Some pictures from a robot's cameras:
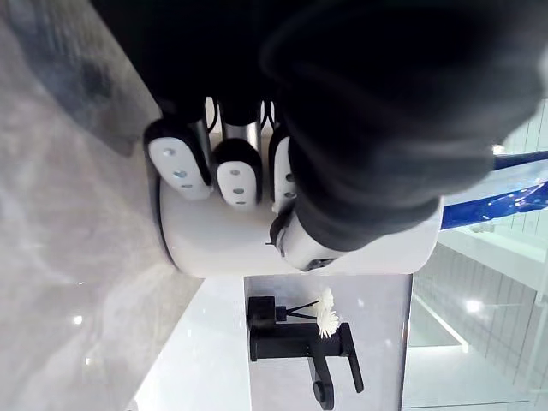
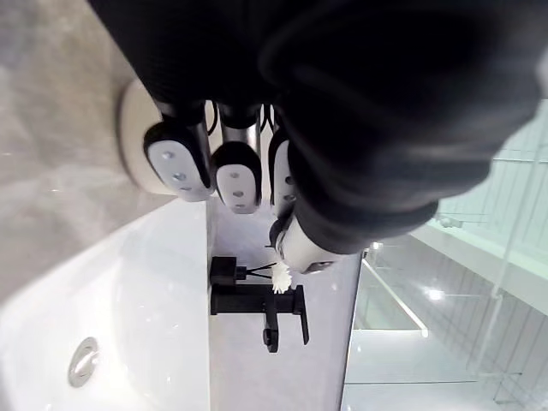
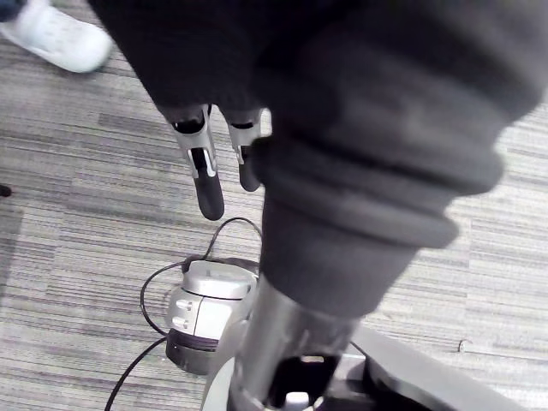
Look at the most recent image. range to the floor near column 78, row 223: 56.2 cm
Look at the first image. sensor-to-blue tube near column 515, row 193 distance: 14.0 cm
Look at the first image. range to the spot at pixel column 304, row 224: 9.0 cm
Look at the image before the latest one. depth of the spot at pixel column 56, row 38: 10.7 cm
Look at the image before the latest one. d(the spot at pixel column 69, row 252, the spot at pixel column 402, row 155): 16.8 cm
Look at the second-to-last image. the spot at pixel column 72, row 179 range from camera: 13.2 cm
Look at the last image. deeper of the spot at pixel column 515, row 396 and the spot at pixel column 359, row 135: The spot at pixel column 515, row 396
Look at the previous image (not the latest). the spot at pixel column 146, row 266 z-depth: 34.7 cm
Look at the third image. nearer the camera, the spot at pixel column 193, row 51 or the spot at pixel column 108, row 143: The spot at pixel column 193, row 51
